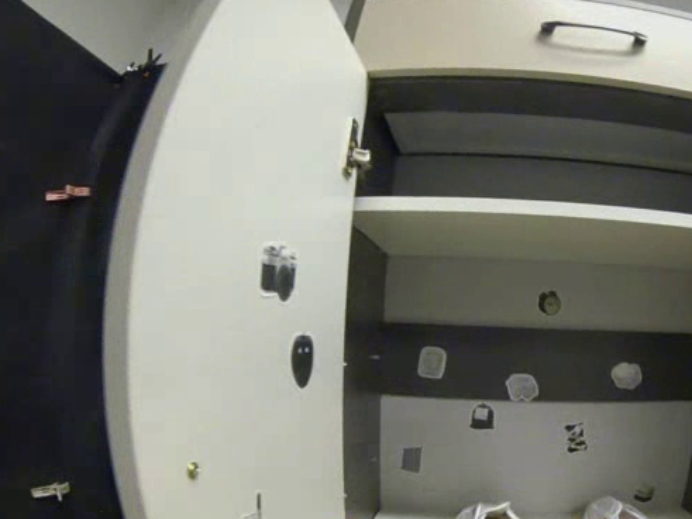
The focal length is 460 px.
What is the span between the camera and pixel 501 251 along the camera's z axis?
0.564m

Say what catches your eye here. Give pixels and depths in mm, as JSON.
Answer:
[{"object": "dark handle", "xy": [592, 31], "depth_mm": 372}]

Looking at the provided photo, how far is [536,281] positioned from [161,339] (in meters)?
0.547

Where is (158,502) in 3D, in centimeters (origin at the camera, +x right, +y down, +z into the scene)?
(-8.3, 10.3, 14.7)

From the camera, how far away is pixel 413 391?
61.2cm

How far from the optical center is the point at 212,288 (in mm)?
205

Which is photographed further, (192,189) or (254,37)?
(254,37)

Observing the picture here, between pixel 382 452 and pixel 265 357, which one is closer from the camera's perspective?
pixel 265 357

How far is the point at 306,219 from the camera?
0.317 m

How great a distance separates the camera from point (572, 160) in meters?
0.599

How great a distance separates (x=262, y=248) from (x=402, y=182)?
0.436m

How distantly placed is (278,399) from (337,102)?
26.5 cm

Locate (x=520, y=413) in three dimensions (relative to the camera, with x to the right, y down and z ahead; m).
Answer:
(0.243, 0.248, 0.568)

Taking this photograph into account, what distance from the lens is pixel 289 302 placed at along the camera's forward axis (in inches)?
11.33

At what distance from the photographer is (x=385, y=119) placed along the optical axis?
0.553m

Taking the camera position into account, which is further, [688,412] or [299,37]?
[688,412]

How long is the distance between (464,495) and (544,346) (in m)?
0.286

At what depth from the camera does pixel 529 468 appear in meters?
0.549
